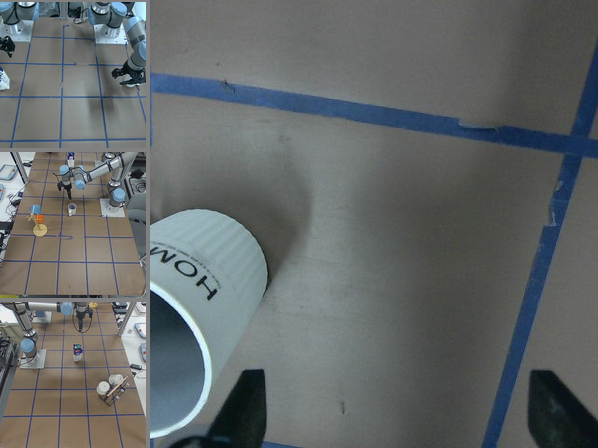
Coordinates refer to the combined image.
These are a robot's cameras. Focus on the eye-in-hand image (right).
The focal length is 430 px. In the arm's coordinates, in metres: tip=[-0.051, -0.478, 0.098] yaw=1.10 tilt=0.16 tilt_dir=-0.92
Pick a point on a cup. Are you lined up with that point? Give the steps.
Cup: pixel (152, 327)
Going straight down, the gripper lands at: (393, 275)
Error right in the image ≈ -0.141 m
Error up in the image ≈ -0.023 m
Image right, in the arm's axes = (cos(yaw), sin(yaw)) = (cos(1.10), sin(1.10)) = (0.454, 0.891)
Image up, in the arm's axes = (-sin(yaw), cos(yaw)) = (-0.891, 0.454)
Move = error right * image right + error up * image up = -0.141 * (0.454, 0.891) + (-0.023) * (-0.891, 0.454) = (-0.044, -0.136) m
Target = tip + move = (-0.051, -0.478) + (-0.044, -0.136) = (-0.095, -0.614) m
Distance to move = sqrt((-0.044)^2 + (-0.136)^2) = 0.143 m
Lined up (within 0.02 m)? 0.143 >= 0.02, so no
